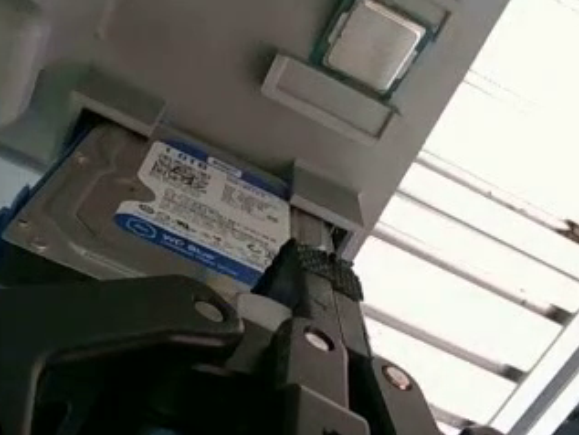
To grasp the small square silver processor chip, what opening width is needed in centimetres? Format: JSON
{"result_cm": 3.3}
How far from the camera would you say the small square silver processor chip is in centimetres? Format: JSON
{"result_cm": 28.6}
